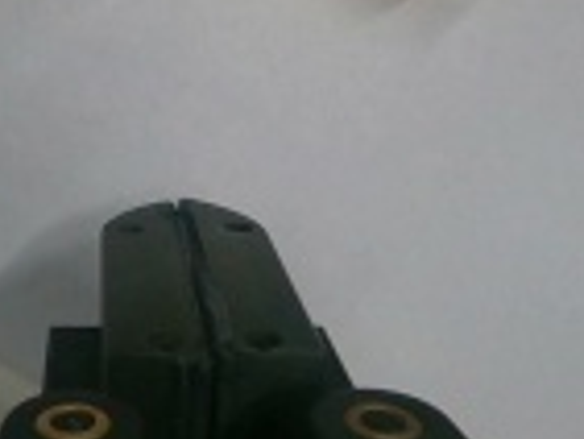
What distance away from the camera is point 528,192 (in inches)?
5.65

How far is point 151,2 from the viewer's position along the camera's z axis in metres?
0.130

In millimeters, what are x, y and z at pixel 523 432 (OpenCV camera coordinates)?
(30, 29, 130)

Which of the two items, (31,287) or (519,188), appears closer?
(31,287)

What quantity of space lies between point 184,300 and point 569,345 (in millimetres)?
73

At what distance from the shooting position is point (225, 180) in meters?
0.125

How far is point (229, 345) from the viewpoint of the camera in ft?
0.253

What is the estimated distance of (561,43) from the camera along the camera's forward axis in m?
0.156

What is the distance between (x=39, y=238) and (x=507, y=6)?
0.086m

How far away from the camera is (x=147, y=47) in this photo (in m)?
0.127

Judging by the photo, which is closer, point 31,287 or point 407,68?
point 31,287

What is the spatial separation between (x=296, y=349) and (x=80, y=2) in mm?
70

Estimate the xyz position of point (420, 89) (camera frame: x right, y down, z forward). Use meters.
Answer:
(0.018, -0.020, 0.142)

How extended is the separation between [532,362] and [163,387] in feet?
0.242

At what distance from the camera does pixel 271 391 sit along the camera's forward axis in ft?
0.252

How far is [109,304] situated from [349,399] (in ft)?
0.075

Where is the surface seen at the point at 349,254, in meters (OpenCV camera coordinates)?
(0.007, 0.005, 0.129)

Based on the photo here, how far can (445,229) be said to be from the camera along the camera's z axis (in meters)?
0.136

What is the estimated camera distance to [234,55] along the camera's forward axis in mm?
132
